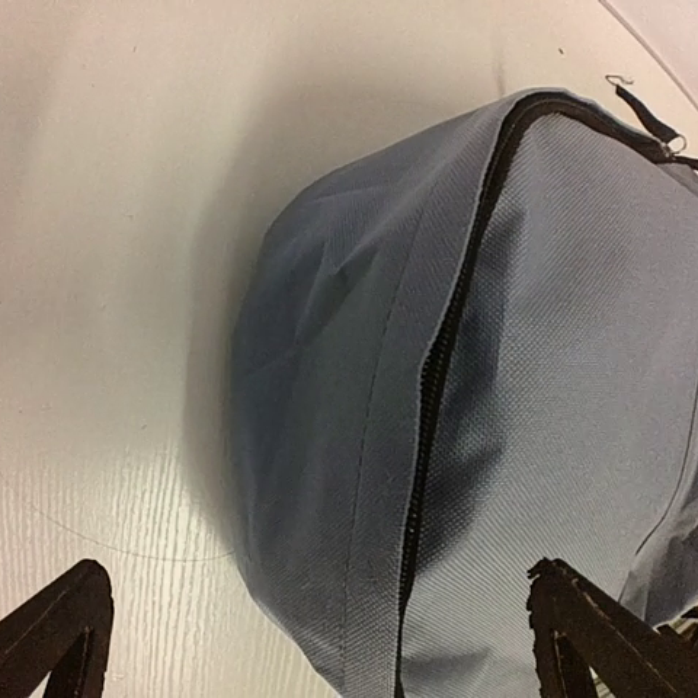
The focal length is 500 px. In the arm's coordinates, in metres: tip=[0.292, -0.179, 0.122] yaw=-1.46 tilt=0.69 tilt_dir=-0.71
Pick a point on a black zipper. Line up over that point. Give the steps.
Black zipper: at (448, 351)
Spot straight below the gripper: (179, 463)
Offset right in the picture ≈ 0.035 m
Offset up in the picture ≈ 0.048 m
Picture right, in the arm's axes = (cos(yaw), sin(yaw)) = (cos(-1.46), sin(-1.46)) = (0.111, -0.994)
Picture up, in the arm's axes = (-sin(yaw), cos(yaw)) = (0.994, 0.111)
Move = offset right · picture right + offset up · picture up = 0.035 · (0.111, -0.994) + 0.048 · (0.994, 0.111) = (0.052, -0.029) m
Target = tip + move = (0.292, -0.179) + (0.052, -0.029) = (0.344, -0.208) m
Distance to move = √(0.052² + (-0.029)²) = 0.060 m
Lined up before the move (within 0.02 m)? 0.060 ≥ 0.02, so no
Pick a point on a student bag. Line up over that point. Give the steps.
Student bag: at (557, 322)
Spot straight below the gripper: (179, 463)
Offset right in the picture ≈ 0.067 m
Offset up in the picture ≈ 0.056 m
Picture right, in the arm's axes = (cos(yaw), sin(yaw)) = (cos(-1.46), sin(-1.46)) = (0.111, -0.994)
Picture up, in the arm's axes = (-sin(yaw), cos(yaw)) = (0.994, 0.111)
Move = offset right · picture right + offset up · picture up = 0.067 · (0.111, -0.994) + 0.056 · (0.994, 0.111) = (0.063, -0.060) m
Target = tip + move = (0.292, -0.179) + (0.063, -0.060) = (0.355, -0.239) m
Distance to move = √(0.063² + (-0.060)²) = 0.087 m
Lined up before the move (within 0.02 m)? 0.087 ≥ 0.02, so no
